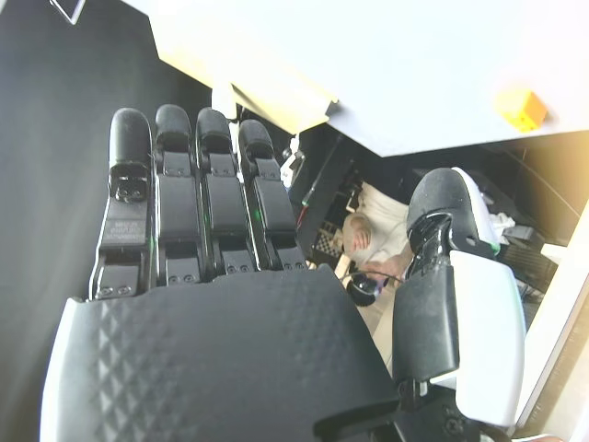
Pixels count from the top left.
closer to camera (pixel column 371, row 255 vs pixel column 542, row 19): pixel column 542, row 19
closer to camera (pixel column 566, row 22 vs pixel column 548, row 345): pixel column 566, row 22
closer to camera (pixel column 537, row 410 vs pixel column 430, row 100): pixel column 430, row 100
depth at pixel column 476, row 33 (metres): 0.202
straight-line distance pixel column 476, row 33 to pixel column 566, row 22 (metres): 0.054
